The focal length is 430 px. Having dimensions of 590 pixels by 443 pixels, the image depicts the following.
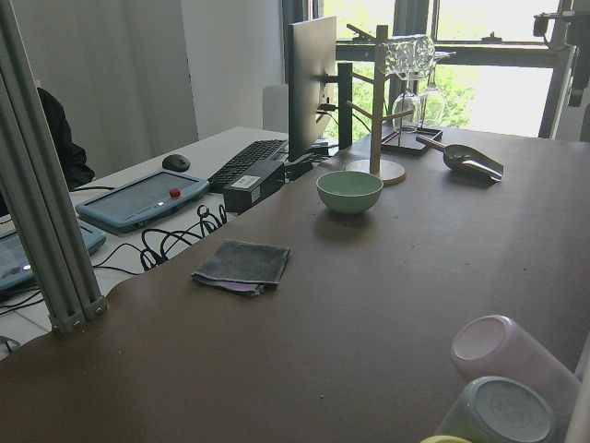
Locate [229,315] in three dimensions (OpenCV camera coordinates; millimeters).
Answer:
(-93, 127, 599)

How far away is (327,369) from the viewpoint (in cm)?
50.7

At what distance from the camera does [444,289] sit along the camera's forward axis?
0.636 metres

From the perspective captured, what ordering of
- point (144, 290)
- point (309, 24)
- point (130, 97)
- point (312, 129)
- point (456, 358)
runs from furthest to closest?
point (130, 97), point (312, 129), point (309, 24), point (144, 290), point (456, 358)

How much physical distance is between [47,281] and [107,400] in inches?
6.86

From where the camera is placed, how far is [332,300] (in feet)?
2.038

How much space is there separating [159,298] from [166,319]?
0.052 metres

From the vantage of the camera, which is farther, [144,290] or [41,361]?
[144,290]

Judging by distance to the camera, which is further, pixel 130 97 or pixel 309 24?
pixel 130 97

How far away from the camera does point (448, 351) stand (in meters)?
0.526

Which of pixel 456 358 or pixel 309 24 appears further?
pixel 309 24

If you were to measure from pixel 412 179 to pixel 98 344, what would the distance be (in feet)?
2.464

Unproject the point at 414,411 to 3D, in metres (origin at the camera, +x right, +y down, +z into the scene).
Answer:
(0.126, 0.198, 0.453)

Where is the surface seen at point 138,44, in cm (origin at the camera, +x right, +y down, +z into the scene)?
(-84.3, -96.4, 230.5)

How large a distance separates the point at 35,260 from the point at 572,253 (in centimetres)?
80.0

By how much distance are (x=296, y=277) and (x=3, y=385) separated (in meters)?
0.400

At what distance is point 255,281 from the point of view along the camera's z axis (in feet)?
2.159

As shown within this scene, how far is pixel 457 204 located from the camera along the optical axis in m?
0.886

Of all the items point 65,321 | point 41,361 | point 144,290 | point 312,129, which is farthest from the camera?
point 312,129

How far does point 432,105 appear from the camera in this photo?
122.7 cm

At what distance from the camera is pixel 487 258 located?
70.4 centimetres

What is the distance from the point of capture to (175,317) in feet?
1.968

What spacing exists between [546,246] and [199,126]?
2026 mm
